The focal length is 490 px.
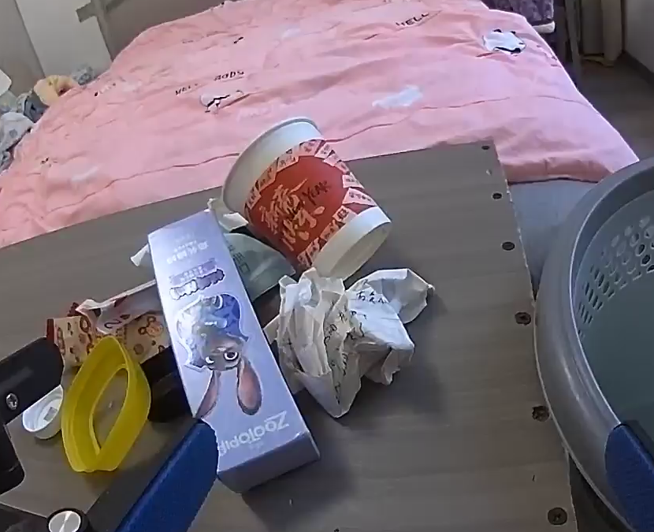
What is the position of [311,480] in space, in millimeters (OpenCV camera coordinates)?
(-9, 93, 199)

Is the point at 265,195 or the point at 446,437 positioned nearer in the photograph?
the point at 446,437

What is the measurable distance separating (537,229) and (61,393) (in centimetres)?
45.9

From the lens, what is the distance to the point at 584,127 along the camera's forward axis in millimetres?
543

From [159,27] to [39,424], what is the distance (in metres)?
2.300

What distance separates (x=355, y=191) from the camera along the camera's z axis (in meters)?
0.260

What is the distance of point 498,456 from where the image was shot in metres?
0.180

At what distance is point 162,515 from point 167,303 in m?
0.161

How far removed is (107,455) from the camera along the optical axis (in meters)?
0.218

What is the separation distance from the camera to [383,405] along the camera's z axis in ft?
0.713

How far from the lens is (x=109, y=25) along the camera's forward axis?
7.262ft

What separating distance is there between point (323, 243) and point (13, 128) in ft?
6.951

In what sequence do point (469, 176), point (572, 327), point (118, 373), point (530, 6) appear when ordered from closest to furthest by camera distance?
point (572, 327) → point (118, 373) → point (469, 176) → point (530, 6)

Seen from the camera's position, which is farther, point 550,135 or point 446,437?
point 550,135

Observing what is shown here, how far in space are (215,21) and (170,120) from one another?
4.126 ft

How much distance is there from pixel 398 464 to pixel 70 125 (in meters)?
1.560

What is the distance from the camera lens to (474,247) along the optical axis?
0.280m

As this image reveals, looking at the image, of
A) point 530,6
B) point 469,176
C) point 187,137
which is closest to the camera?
point 469,176

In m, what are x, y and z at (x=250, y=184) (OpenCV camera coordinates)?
(-0.042, -0.044, 0.260)

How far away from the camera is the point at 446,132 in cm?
56.1

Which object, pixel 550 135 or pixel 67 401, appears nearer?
pixel 67 401

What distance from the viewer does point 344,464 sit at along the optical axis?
0.656 feet

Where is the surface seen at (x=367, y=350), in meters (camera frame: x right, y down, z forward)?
(0.017, 0.036, 0.207)
